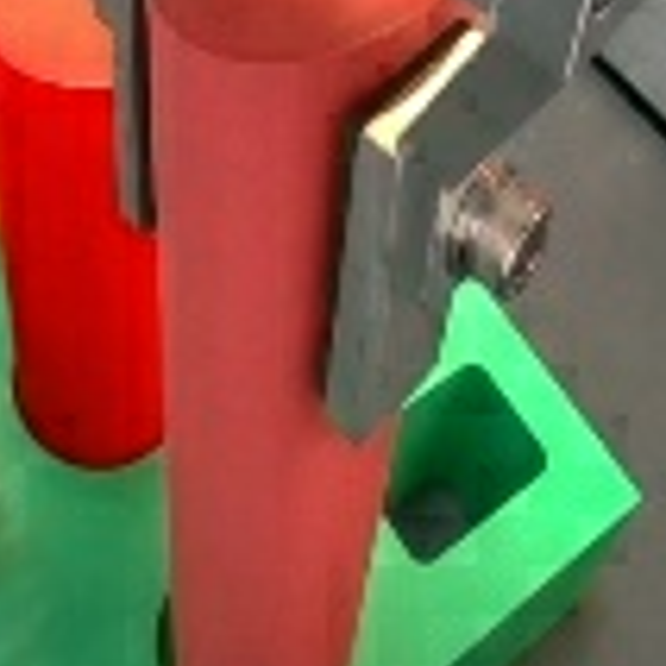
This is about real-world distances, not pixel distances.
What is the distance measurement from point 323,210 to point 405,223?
0.02 metres

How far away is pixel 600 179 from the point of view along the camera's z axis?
1.433ft

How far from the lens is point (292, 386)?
0.521 feet

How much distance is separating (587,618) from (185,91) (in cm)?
24.4

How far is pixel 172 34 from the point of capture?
0.415ft

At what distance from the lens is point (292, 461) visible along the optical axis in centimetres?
16.4

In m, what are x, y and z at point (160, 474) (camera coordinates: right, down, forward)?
(-0.049, 0.030, 0.273)

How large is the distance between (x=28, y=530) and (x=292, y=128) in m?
0.16

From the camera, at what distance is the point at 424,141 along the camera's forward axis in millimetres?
126

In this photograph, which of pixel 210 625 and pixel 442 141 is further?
pixel 210 625

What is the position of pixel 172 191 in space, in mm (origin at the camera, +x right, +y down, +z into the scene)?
(-23, -15, 142)

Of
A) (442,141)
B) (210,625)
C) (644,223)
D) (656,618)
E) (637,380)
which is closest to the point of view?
(442,141)

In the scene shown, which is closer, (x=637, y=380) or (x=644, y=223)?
(x=637, y=380)

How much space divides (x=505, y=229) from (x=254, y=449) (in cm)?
5.6

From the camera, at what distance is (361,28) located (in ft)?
0.43

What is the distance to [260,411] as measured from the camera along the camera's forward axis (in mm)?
160

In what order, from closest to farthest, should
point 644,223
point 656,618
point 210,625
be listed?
point 210,625, point 656,618, point 644,223

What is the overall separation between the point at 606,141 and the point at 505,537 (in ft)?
0.68

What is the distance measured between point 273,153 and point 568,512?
0.594 ft

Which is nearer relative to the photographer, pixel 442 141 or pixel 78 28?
pixel 442 141

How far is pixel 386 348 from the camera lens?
0.14 metres

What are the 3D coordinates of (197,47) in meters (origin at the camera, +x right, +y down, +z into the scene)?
(-0.017, -0.027, 0.126)

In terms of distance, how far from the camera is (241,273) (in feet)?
0.48
